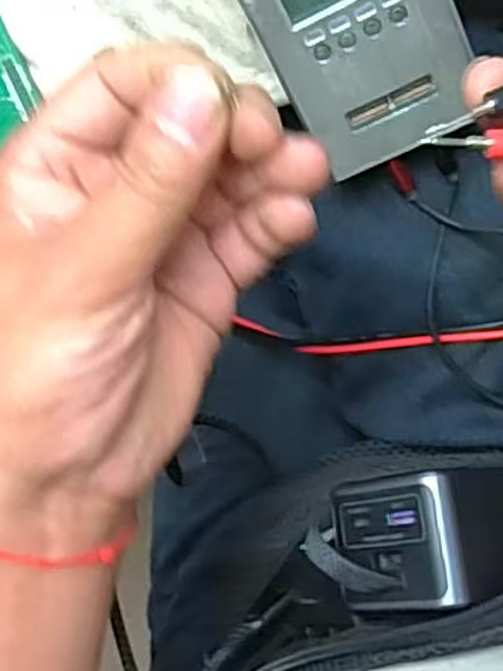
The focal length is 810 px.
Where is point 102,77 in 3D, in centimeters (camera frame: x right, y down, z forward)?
(-4.1, -7.1, 22.4)

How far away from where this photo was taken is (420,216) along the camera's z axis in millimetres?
348

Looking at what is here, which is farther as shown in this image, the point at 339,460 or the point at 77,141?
the point at 339,460

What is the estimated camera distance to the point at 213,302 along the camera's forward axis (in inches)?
10.01

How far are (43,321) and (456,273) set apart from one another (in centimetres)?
20.7

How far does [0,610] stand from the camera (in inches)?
9.31

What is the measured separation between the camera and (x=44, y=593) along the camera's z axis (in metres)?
0.24

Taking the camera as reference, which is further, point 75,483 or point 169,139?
point 75,483

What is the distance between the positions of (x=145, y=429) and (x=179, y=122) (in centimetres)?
8.8

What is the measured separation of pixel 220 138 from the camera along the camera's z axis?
209 millimetres

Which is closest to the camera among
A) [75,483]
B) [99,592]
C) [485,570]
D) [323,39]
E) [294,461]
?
[75,483]

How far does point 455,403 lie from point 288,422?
0.328ft

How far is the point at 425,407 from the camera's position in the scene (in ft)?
1.25

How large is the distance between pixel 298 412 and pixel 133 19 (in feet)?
0.71

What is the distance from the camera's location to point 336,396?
0.43 metres

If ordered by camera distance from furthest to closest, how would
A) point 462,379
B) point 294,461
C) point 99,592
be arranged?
point 294,461
point 462,379
point 99,592

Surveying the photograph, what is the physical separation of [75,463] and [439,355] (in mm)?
201

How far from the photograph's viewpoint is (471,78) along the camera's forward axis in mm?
218

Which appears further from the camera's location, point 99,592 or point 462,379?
point 462,379

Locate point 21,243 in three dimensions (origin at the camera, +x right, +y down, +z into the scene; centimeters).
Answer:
(-6.0, -2.4, 21.2)

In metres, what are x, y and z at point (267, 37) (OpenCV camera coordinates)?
(0.006, -0.109, 0.294)

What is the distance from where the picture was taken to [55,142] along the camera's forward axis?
8.89 inches

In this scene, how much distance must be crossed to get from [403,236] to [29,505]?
0.20 m
